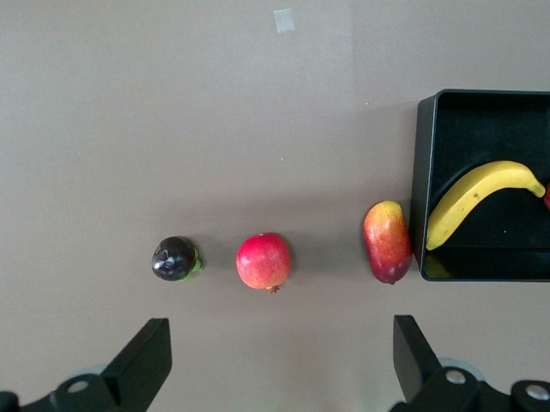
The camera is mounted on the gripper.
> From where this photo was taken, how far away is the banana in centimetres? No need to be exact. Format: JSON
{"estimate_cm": 52}
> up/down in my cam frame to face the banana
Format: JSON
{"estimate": "up"}
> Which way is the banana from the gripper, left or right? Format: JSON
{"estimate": "right"}
